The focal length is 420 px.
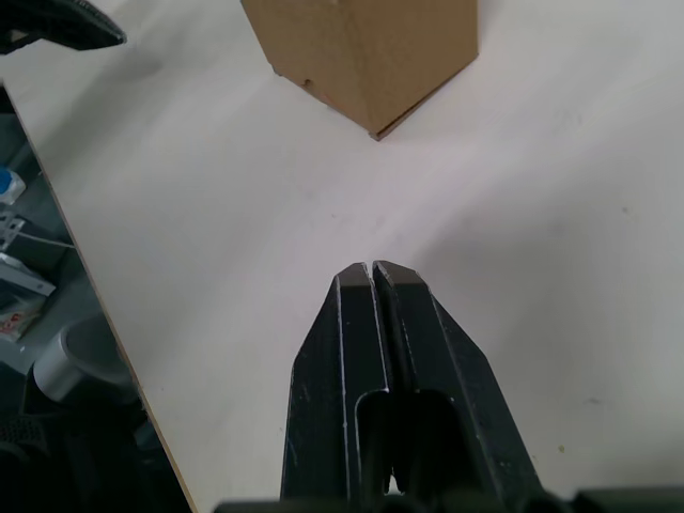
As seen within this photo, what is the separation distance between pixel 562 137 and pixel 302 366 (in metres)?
0.134

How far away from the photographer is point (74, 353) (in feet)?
1.231

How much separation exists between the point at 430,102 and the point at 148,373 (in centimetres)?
16.2

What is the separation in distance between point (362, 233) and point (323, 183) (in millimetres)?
35

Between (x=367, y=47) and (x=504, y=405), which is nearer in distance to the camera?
(x=504, y=405)

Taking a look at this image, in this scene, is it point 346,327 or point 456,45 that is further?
point 456,45

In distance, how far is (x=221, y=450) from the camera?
0.143 meters

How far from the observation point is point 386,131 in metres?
0.182

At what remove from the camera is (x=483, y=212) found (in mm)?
148

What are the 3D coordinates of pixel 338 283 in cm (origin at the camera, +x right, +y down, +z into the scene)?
(-0.1, 0.6, 8.1)

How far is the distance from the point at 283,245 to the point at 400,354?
0.117 meters

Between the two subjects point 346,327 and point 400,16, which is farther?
point 400,16

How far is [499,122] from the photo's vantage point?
0.163m

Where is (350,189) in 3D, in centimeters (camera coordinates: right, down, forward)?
(0.3, -2.7, 17.6)

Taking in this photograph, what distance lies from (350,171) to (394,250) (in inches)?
1.85

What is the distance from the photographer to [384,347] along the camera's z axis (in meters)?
0.066

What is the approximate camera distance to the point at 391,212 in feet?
0.534

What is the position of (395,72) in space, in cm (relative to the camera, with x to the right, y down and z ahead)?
(2.1, -7.1, 16.4)

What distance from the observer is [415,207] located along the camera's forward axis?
0.160m

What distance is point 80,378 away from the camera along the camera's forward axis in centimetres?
36.2

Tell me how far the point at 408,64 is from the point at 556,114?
2.33 inches
